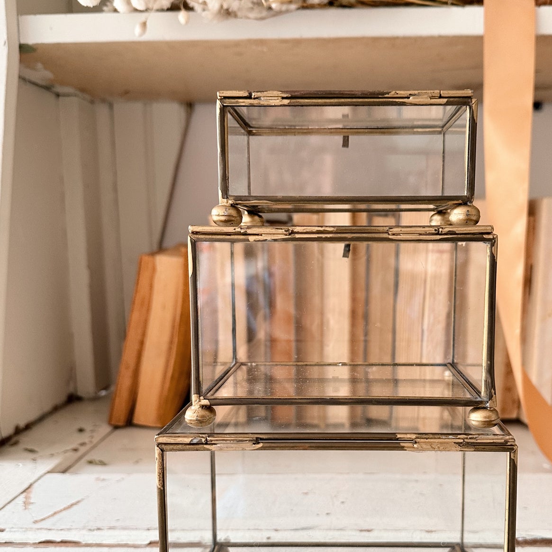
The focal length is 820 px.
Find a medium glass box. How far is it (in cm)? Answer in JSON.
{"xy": [343, 316], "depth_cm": 42.1}
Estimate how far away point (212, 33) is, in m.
0.57
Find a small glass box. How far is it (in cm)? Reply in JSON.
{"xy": [345, 149], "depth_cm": 41.0}
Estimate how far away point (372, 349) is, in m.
0.43
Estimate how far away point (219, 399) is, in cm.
38.0
